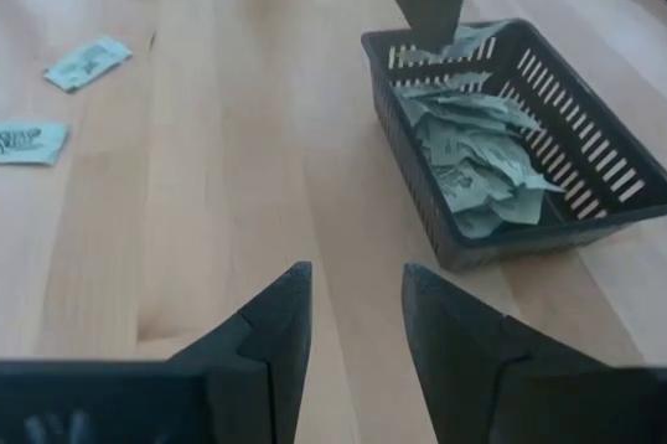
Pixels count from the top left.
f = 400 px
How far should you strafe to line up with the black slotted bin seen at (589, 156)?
Just about 5.3 inches right.
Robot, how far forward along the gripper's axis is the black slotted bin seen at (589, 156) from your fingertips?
4.7 inches ahead.
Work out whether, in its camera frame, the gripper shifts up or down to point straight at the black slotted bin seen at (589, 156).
Up from the camera's view.
